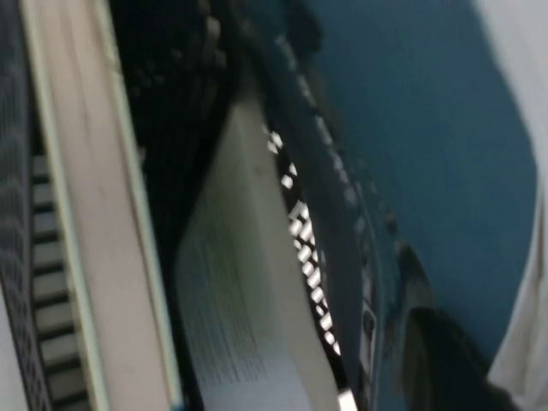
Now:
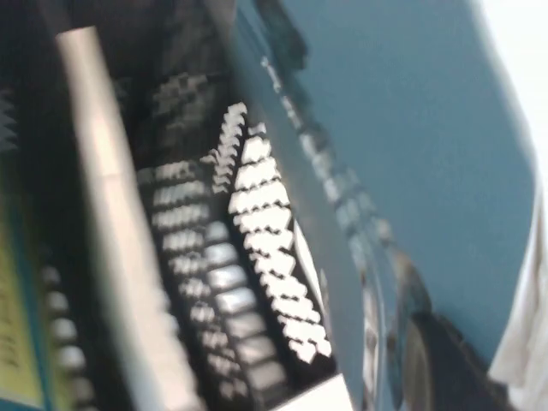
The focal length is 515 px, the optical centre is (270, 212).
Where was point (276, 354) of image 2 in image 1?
on the gripper
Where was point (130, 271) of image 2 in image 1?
[279, 267]
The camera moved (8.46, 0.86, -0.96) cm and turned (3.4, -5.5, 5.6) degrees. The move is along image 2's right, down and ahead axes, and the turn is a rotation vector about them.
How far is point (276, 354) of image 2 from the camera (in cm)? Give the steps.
Match in image 1: it moves with the camera, so can't triangulate
Depth ~ 8.8 cm
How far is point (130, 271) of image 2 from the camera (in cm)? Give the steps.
Match in image 1: (279, 267)
Lens distortion: small
With the camera's turn undone = (279, 267) rotated by (-3.4, 5.5, -5.6) degrees = (336, 295)
Parallax in x = 336 - 130 = 206 px
Pixels from centre = 336 - 270 = 66 px
Depth = (focal length * move right - pixels from centre * move ahead) / parallax = (515 * 8.46 - 66 * (-0.96)) / 206 = (4356.9 - (-63.36)) / 206 = 4420.26 / 206 = 21.5 cm
